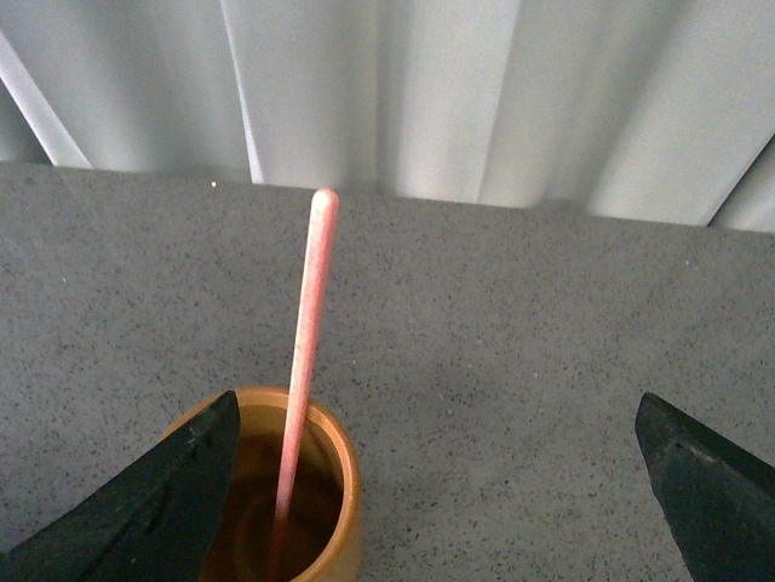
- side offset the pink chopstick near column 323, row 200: Left 3 cm.
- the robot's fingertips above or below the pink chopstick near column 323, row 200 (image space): Below.
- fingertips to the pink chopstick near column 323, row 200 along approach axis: 7 cm.
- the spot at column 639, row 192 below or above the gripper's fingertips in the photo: Above.
